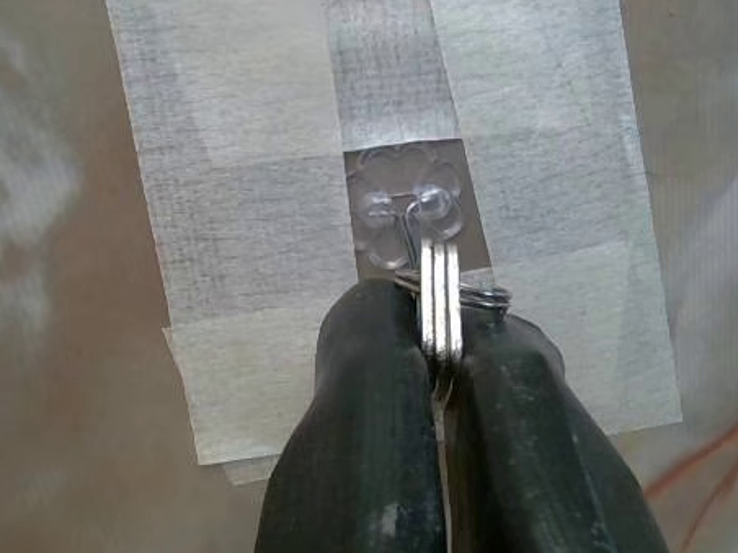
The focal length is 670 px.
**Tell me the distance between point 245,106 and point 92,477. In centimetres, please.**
about 7.6 centimetres

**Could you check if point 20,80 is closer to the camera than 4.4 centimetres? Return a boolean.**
false

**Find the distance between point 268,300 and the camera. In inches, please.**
about 4.8 inches

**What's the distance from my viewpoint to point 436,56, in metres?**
about 0.117 metres

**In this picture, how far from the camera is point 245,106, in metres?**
about 0.114 metres

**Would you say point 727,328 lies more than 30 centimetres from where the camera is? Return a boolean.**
false

